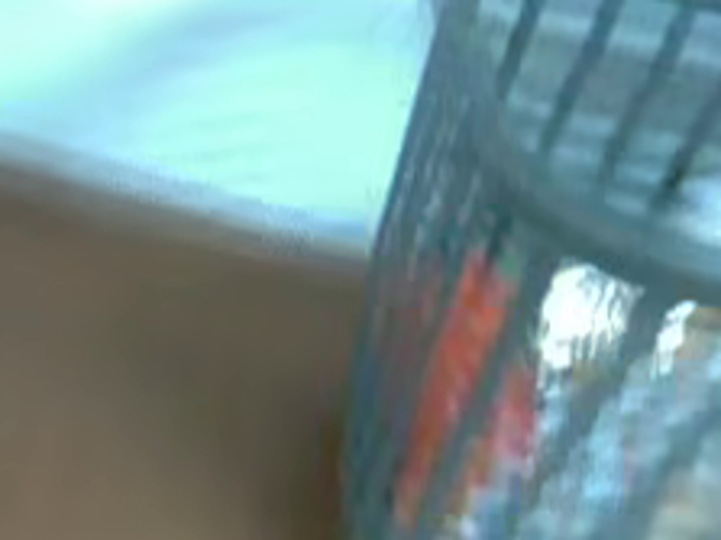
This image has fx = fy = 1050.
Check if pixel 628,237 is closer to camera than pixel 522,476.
yes
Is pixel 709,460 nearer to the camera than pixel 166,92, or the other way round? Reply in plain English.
Pixel 709,460 is closer to the camera.
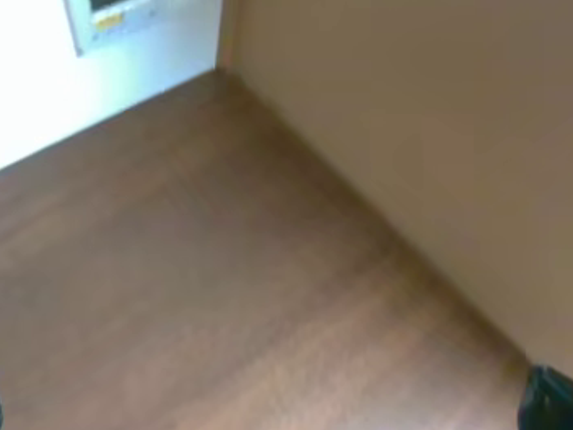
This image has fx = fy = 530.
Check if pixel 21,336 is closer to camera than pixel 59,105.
yes
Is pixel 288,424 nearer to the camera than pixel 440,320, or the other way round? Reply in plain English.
Pixel 288,424 is closer to the camera.
